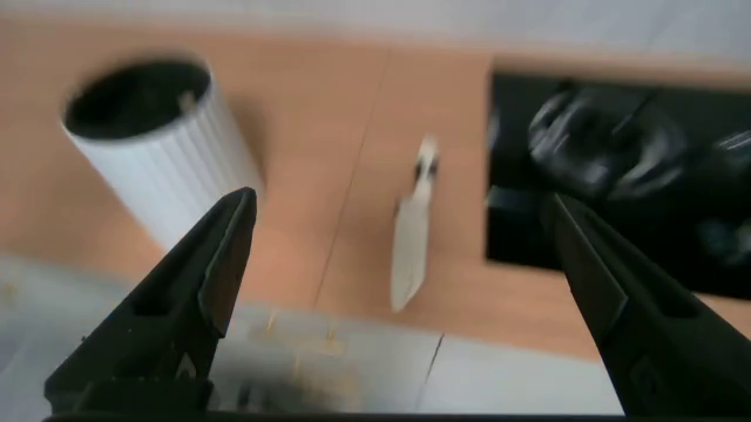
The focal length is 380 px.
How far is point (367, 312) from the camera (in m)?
0.44
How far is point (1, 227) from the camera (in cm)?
52.6
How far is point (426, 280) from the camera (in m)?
0.45
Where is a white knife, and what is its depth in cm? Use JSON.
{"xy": [413, 211], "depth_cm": 49.2}
